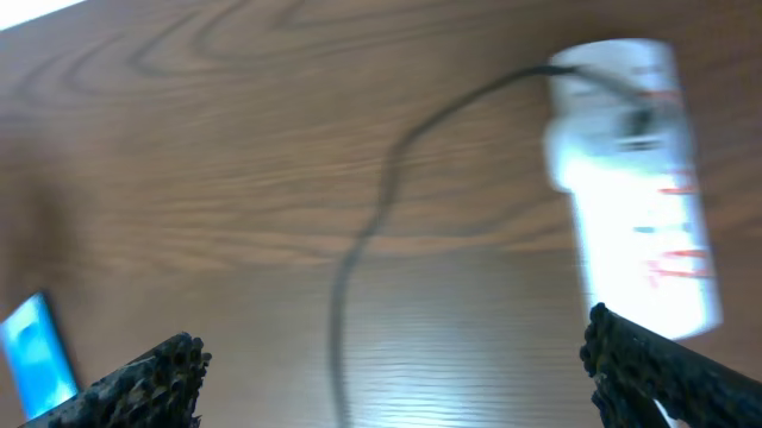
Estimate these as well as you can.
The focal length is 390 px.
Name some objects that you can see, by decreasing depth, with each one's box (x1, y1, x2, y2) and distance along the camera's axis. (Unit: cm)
1. blue rectangular object: [0, 294, 77, 420], 43.1 cm
2. black cable: [327, 65, 650, 428], 33.6 cm
3. white power strip: [545, 39, 722, 339], 24.9 cm

